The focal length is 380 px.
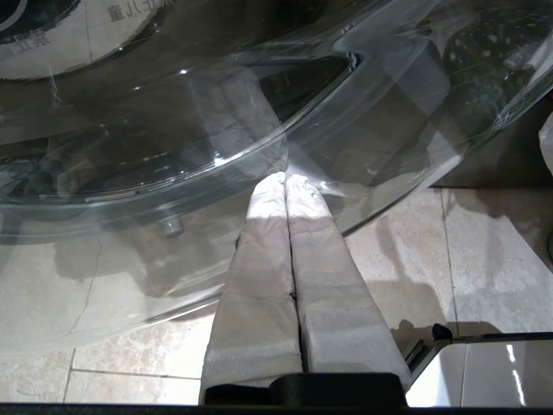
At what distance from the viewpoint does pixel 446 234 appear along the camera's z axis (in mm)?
770

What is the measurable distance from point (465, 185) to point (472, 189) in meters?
0.031

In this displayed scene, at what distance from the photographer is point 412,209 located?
30.96 inches

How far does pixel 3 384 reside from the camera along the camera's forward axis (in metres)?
0.599

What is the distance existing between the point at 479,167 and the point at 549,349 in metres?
0.357

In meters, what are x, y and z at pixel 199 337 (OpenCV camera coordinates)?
(-0.139, 0.233, 0.660)

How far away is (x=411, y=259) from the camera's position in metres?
0.746

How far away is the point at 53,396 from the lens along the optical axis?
0.603m

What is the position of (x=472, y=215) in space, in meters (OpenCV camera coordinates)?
(0.398, 0.016, 0.791)

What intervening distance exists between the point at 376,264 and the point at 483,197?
0.280 metres

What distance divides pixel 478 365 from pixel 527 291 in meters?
0.383

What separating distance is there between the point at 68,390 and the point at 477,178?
0.841 m

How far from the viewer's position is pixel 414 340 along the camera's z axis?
687 millimetres

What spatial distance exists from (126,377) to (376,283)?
483 mm

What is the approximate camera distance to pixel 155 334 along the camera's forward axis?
2.146 ft

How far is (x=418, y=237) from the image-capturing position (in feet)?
2.505

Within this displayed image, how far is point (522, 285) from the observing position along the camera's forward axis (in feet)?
2.436

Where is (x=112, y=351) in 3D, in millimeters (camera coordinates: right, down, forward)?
(-290, 255, 636)
